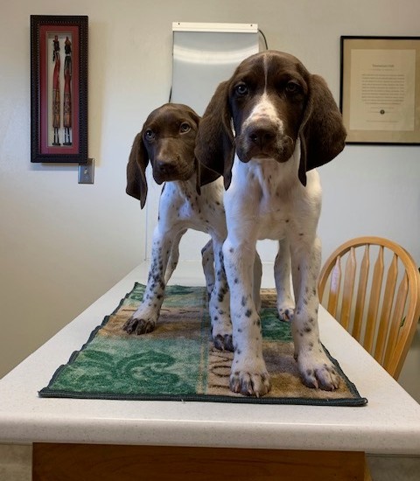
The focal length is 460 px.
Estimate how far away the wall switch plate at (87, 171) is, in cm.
258.6
